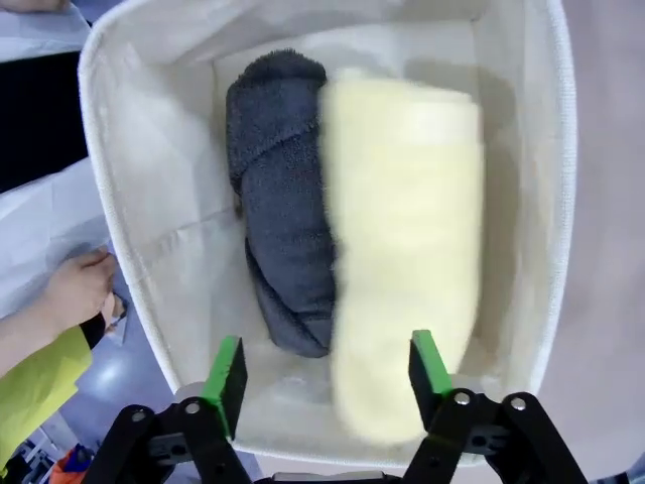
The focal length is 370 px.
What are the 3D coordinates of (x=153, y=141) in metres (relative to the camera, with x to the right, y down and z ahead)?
(-0.101, -0.064, 0.197)

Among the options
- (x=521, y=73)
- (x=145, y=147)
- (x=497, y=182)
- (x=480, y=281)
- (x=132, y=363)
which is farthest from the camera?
(x=132, y=363)

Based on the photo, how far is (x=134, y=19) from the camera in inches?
5.44

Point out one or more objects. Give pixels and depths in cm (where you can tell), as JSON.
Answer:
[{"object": "dark grey towel", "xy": [277, 243], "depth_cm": 22.5}, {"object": "pale yellow towel", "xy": [403, 232]}]

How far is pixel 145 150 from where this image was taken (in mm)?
193

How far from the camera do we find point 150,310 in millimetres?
191

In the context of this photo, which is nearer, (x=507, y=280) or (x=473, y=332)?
(x=507, y=280)

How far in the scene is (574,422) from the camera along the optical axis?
322 mm

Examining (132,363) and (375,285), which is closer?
(375,285)

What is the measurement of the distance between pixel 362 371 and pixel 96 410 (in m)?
2.731

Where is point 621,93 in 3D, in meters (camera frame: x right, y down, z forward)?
(0.234, -0.121, 0.198)

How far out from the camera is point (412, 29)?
0.220m

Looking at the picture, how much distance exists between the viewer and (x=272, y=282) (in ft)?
0.775

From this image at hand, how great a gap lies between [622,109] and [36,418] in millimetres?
1758

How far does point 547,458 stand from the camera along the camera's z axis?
6.9cm

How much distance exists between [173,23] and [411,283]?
195mm

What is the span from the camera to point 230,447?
3.24 inches

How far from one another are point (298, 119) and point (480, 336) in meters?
0.227
